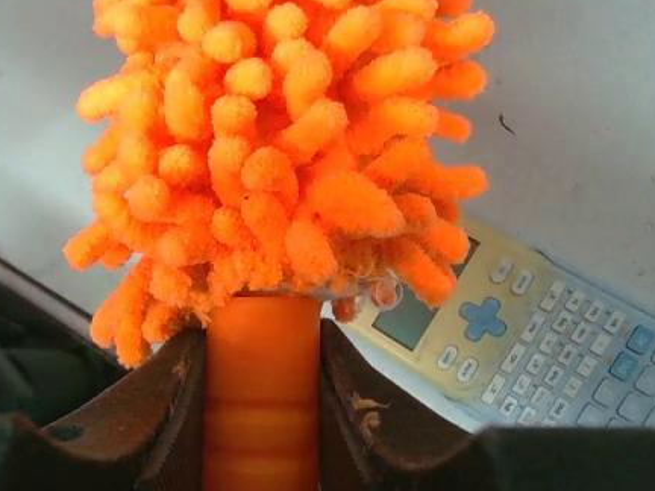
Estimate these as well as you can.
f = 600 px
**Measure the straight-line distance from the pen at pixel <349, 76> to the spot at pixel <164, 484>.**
not in frame

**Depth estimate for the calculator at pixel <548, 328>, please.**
271 millimeters

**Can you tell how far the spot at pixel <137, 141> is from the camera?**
109 millimeters

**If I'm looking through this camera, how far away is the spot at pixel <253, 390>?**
111 millimeters

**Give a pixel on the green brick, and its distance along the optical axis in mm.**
no green brick visible

